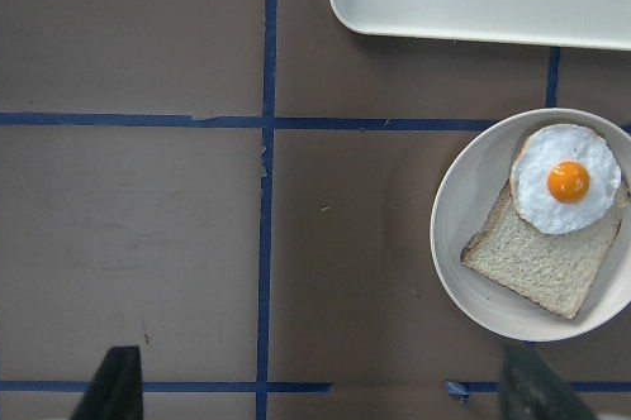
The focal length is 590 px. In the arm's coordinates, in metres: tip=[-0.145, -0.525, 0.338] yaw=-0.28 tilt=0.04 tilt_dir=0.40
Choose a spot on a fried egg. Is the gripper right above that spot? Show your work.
Fried egg: at (565, 172)
Spot straight below the gripper: (274, 182)
Offset right in the picture ≈ 0.234 m
Offset up in the picture ≈ 0.006 m
Picture right, in the arm's axes = (cos(yaw), sin(yaw)) = (cos(-0.28), sin(-0.28)) = (0.961, -0.276)
Picture up, in the arm's axes = (-sin(yaw), cos(yaw)) = (0.276, 0.961)
Move = offset right * picture right + offset up * picture up = 0.234 * (0.961, -0.276) + 0.006 * (0.276, 0.961) = (0.227, -0.059) m
Target = tip + move = (-0.145, -0.525) + (0.227, -0.059) = (0.082, -0.584) m
Length of the move = sqrt(0.227^2 + (-0.059)^2) = 0.235 m
Lined up (within 0.02 m)? 0.235 >= 0.02, so no
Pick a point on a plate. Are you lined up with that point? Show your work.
Plate: at (473, 182)
Spot straight below the gripper: (274, 182)
Offset right in the picture ≈ 0.169 m
Offset up in the picture ≈ -0.005 m
Picture right, in the arm's axes = (cos(yaw), sin(yaw)) = (cos(-0.28), sin(-0.28)) = (0.961, -0.276)
Picture up, in the arm's axes = (-sin(yaw), cos(yaw)) = (0.276, 0.961)
Move = offset right * picture right + offset up * picture up = 0.169 * (0.961, -0.276) + (-0.005) * (0.276, 0.961) = (0.161, -0.051) m
Target = tip + move = (-0.145, -0.525) + (0.161, -0.051) = (0.016, -0.576) m
Length of the move = sqrt(0.161^2 + (-0.051)^2) = 0.169 m
Lined up (within 0.02 m)? 0.169 >= 0.02, so no
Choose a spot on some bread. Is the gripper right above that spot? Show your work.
Bread: at (551, 268)
Spot straight below the gripper: (274, 182)
Offset right in the picture ≈ 0.233 m
Offset up in the picture ≈ -0.078 m
Picture right, in the arm's axes = (cos(yaw), sin(yaw)) = (cos(-0.28), sin(-0.28)) = (0.961, -0.276)
Picture up, in the arm's axes = (-sin(yaw), cos(yaw)) = (0.276, 0.961)
Move = offset right * picture right + offset up * picture up = 0.233 * (0.961, -0.276) + (-0.078) * (0.276, 0.961) = (0.202, -0.139) m
Target = tip + move = (-0.145, -0.525) + (0.202, -0.139) = (0.057, -0.664) m
Length of the move = sqrt(0.202^2 + (-0.139)^2) = 0.245 m
Lined up (within 0.02 m)? 0.245 >= 0.02, so no
